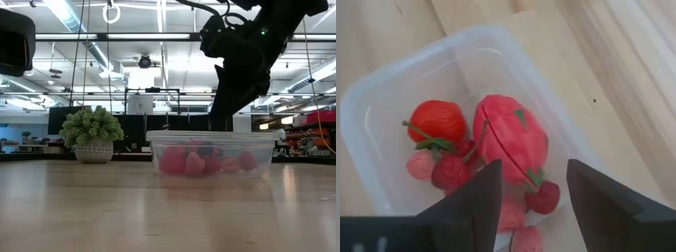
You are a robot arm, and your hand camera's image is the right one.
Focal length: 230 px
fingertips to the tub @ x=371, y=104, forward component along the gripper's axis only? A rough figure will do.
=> 5 centimeters
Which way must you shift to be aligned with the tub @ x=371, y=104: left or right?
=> left
